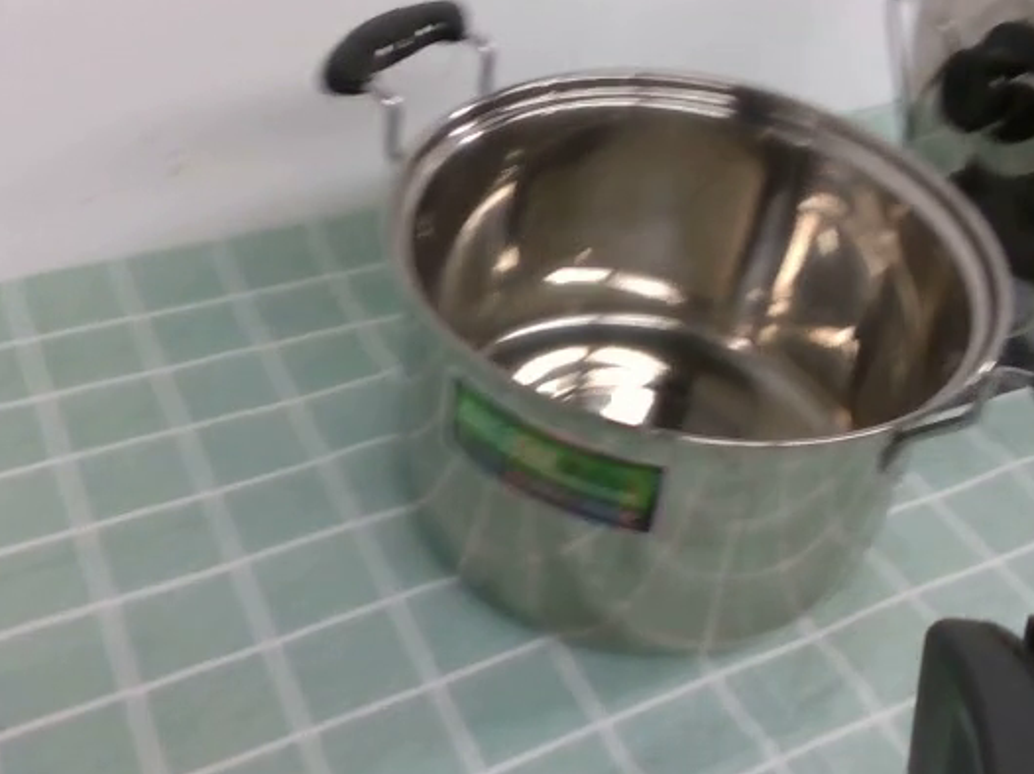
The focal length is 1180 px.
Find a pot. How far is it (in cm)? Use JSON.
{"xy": [698, 303], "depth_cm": 57.8}
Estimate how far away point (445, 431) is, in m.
0.435
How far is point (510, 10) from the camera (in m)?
0.622
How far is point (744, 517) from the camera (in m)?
0.396
